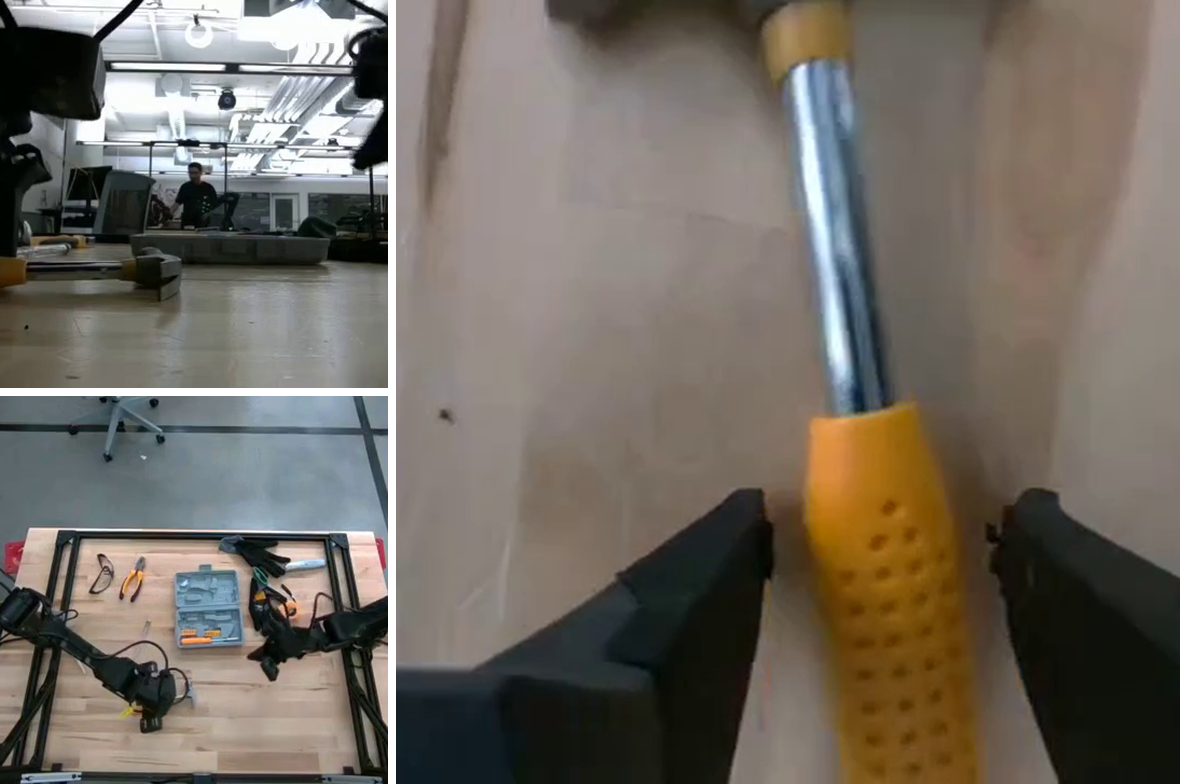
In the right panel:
hand lateral shift for the hammer at pixel <869, 554> (mm)	left by 2
